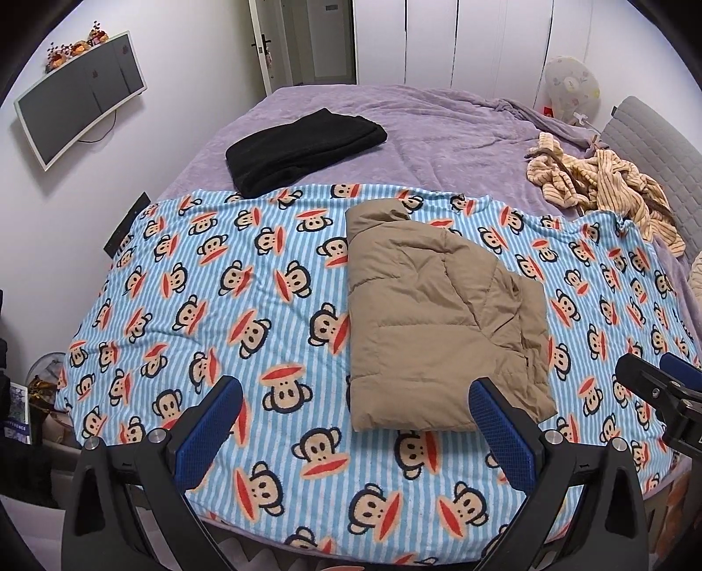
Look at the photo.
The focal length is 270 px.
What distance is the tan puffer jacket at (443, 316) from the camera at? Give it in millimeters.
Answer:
327 millimeters
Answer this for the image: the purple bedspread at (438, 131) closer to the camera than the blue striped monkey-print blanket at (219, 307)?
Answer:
no
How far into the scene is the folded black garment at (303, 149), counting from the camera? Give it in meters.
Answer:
0.636 meters
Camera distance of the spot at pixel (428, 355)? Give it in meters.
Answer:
0.300 meters
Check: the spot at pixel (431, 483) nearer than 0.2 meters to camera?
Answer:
no
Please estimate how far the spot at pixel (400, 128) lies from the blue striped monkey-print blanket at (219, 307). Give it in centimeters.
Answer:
81.4 centimeters
